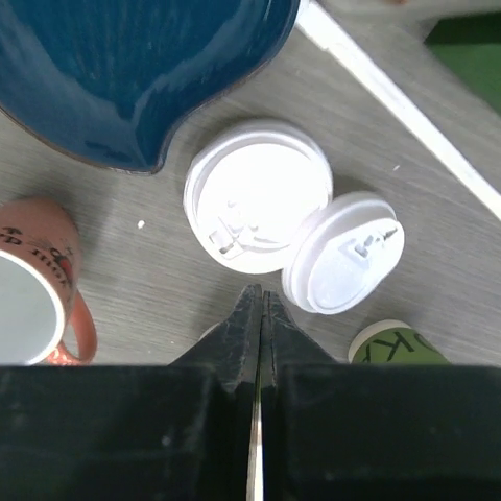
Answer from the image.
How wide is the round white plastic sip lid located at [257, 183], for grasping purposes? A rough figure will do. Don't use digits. seventy-two millimetres
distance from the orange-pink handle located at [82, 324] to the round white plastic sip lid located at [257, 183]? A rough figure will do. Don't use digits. one hundred thirty-two millimetres
